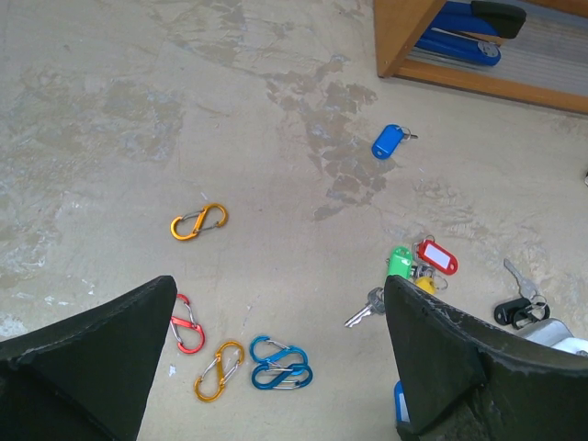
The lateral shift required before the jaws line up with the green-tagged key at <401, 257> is 11.1 centimetres to the right.
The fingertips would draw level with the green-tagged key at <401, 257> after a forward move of 13.3 centimetres.
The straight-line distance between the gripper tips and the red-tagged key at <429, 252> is 25.9 centimetres.
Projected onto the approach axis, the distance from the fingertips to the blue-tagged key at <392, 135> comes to 25.3 centimetres.
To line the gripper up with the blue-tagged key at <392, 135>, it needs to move 11.3 centimetres to the right.
